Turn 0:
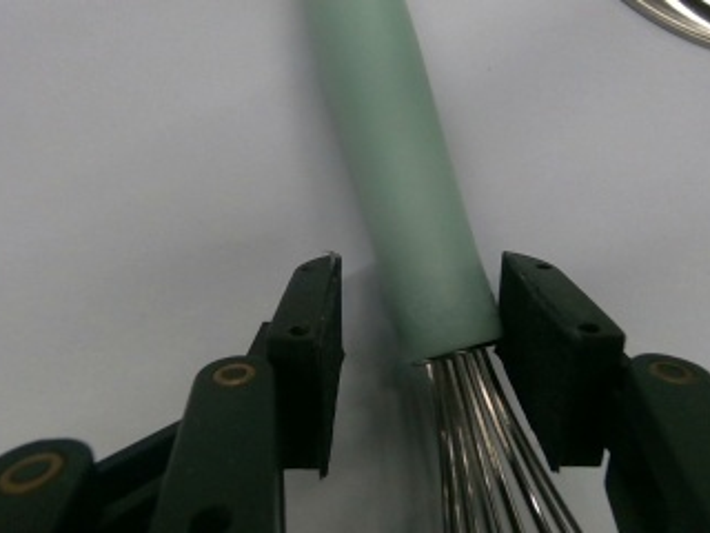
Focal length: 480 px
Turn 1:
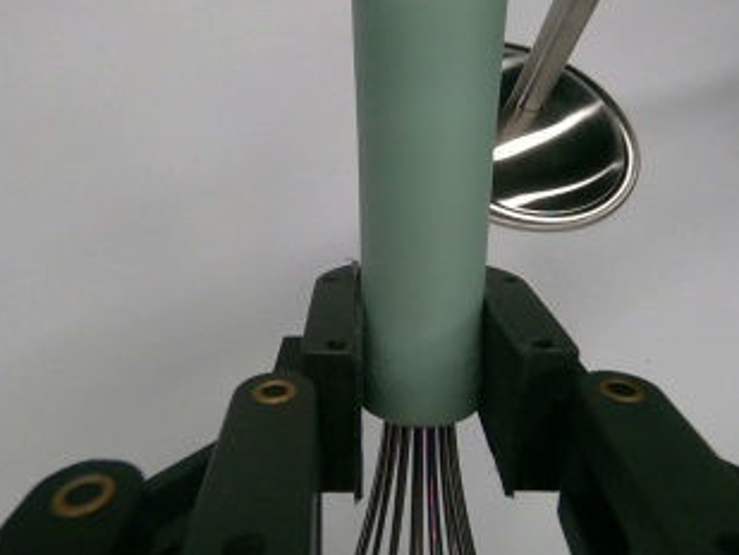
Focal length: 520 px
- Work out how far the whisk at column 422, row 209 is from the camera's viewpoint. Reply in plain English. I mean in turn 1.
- The range from the camera to the whisk at column 422, row 209 is 81 millimetres.
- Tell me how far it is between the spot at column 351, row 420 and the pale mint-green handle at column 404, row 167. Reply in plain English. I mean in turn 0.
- The estimated distance from the pale mint-green handle at column 404, row 167 to the spot at column 351, row 420 is 63 millimetres.
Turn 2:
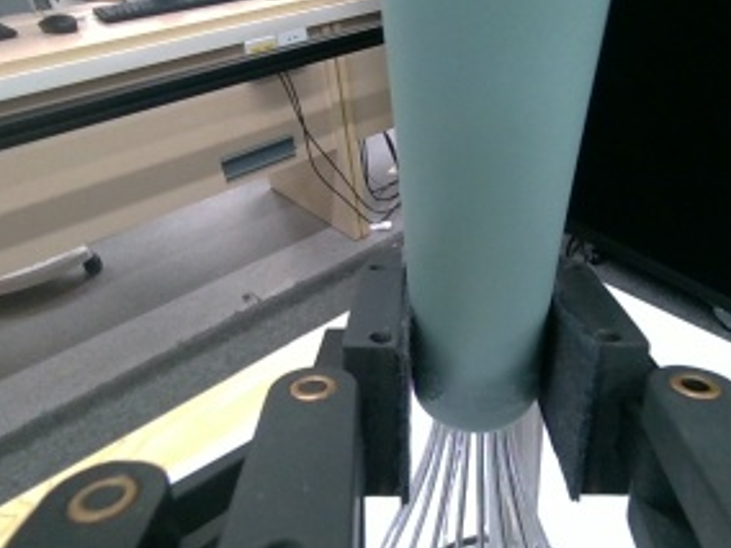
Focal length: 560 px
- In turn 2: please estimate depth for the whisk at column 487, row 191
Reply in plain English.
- The whisk at column 487, row 191 has a depth from the camera of 69 millimetres.
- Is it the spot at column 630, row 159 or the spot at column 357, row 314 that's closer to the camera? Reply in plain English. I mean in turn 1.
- Comparing the spot at column 630, row 159 and the spot at column 357, row 314, the smaller distance from the camera belongs to the spot at column 357, row 314.
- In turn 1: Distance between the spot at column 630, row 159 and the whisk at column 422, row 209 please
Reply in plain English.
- Measured point to point, the spot at column 630, row 159 and the whisk at column 422, row 209 are 267 millimetres apart.
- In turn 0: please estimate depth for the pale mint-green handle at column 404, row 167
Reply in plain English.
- The pale mint-green handle at column 404, row 167 appears at a camera distance of 89 millimetres.
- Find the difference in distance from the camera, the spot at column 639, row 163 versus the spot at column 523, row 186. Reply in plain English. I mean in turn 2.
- Compared with the spot at column 523, row 186, the spot at column 639, row 163 is farther from the lens by 934 millimetres.
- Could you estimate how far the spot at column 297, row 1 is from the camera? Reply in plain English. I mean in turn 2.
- The range from the camera to the spot at column 297, row 1 is 1419 millimetres.
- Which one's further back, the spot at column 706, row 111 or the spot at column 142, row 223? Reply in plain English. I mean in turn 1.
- Between the spot at column 142, row 223 and the spot at column 706, row 111, the one that lies farther from the camera is the spot at column 706, row 111.
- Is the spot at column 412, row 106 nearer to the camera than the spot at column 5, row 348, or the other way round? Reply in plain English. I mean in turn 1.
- Of the spot at column 5, row 348 and the spot at column 412, row 106, the lower depth value goes to the spot at column 412, row 106.
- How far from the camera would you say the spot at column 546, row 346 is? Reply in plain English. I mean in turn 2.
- The spot at column 546, row 346 has a depth from the camera of 93 millimetres.
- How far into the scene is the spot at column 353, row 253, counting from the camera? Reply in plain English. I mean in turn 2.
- The range from the camera to the spot at column 353, row 253 is 1790 millimetres.
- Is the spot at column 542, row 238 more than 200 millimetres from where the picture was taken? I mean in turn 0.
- No.
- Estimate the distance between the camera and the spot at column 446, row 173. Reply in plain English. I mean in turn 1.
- The range from the camera to the spot at column 446, row 173 is 80 millimetres.
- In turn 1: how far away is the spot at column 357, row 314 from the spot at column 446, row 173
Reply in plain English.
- The spot at column 357, row 314 lies at a distance from the spot at column 446, row 173 of about 28 millimetres.
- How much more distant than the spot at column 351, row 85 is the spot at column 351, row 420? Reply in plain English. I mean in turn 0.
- From the viewpoint, the spot at column 351, row 420 is farther than the spot at column 351, row 85 by approximately 23 millimetres.
